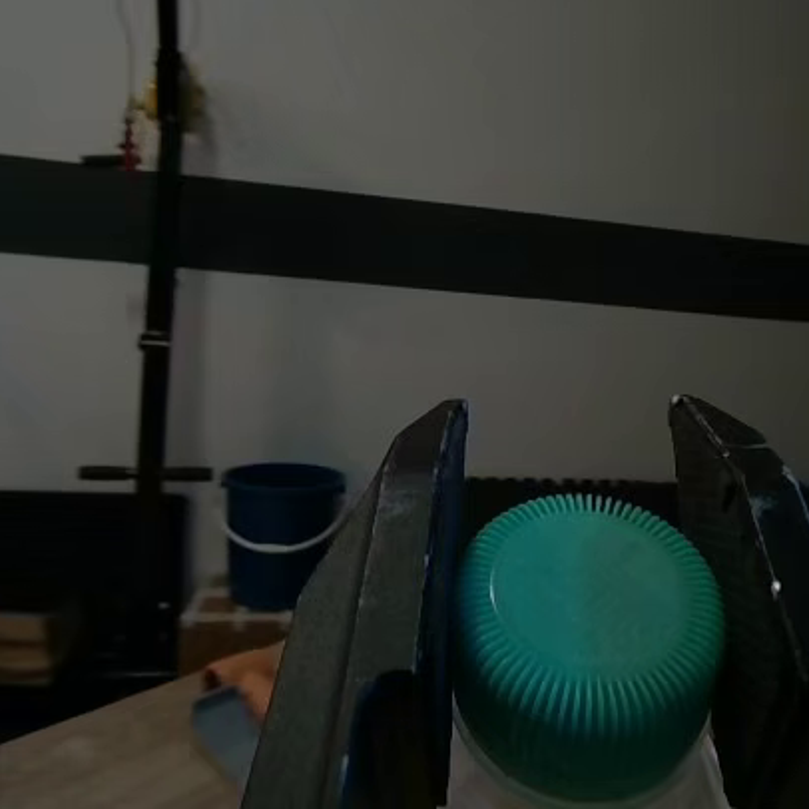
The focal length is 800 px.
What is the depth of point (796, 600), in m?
0.069
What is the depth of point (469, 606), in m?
0.078
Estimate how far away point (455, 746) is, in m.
0.075
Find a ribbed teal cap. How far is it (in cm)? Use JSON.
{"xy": [590, 638], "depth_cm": 7.4}
